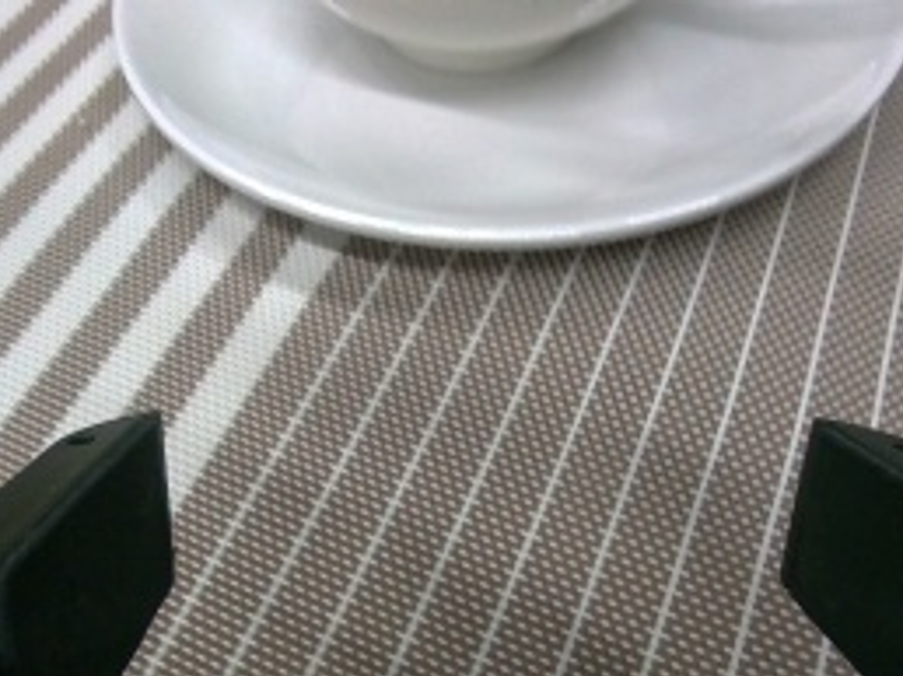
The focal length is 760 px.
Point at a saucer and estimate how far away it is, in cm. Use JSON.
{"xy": [586, 148], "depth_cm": 17.8}
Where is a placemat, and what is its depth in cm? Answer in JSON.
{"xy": [481, 646], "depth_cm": 12.9}
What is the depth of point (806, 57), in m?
0.18
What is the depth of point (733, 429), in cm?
14.5
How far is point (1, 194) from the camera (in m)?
0.19
